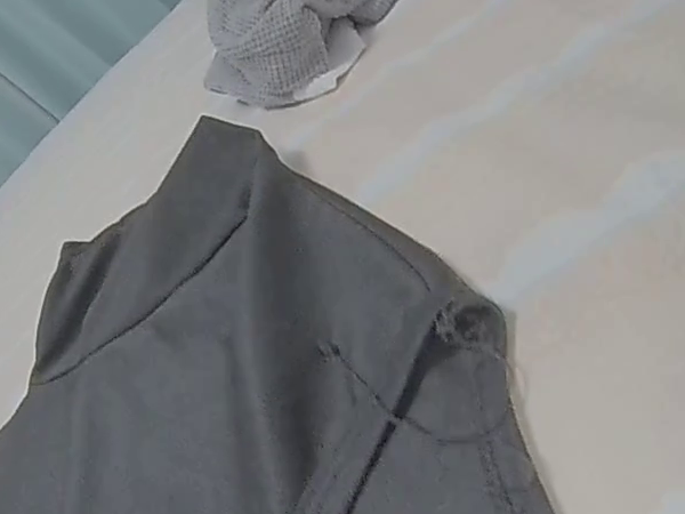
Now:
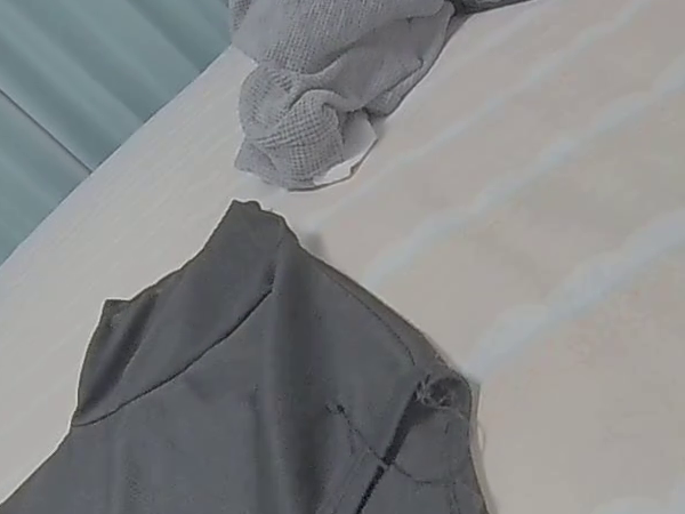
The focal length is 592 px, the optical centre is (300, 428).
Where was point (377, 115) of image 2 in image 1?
[364, 23]
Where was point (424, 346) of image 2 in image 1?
[440, 269]
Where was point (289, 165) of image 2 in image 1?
[265, 77]
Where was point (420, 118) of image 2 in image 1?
[416, 21]
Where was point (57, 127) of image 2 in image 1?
[32, 86]
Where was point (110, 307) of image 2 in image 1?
[69, 250]
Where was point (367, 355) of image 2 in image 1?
[367, 283]
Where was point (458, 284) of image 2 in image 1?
[477, 194]
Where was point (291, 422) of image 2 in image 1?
[276, 368]
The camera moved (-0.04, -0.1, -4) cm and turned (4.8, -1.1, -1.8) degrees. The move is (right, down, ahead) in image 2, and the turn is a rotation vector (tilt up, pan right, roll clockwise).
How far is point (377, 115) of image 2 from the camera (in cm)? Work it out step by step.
Match in image 1: (364, 23)
Lens distortion: too large to triangulate
Depth ≈ 34.2 cm
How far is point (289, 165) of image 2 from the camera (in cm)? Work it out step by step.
Match in image 1: (265, 77)
Lens distortion: too large to triangulate
Depth ≈ 31.6 cm
